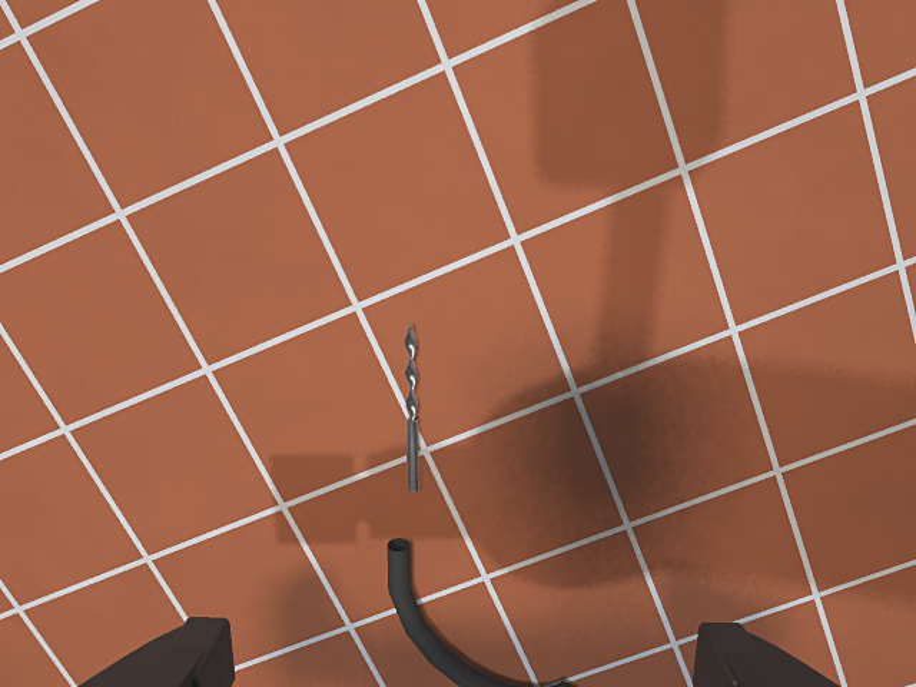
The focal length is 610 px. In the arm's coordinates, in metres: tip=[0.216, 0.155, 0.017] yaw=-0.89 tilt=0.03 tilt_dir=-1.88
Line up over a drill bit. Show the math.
Drill bit: at (411, 410)
Going straight down, the gripper lands at: (461, 517)
Error right in the picture ≈ -0.014 m
Error up in the picture ≈ 0.036 m
Picture right, in the arm's axes = (cos(yaw), sin(yaw)) = (cos(-0.89), sin(-0.89)) = (0.629, -0.777)
Picture up, in the arm's axes = (-sin(yaw), cos(yaw)) = (0.777, 0.629)
Move = error right · picture right + error up · picture up = -0.014 · (0.629, -0.777) + 0.036 · (0.777, 0.629) = (0.019, 0.034) m
Target = tip + move = (0.216, 0.155) + (0.019, 0.034) = (0.235, 0.189) m
Length of the move = √(0.019² + 0.034²) = 0.039 m
Lined up before moving (within 0.02 m)? 0.039 ≥ 0.02, so no
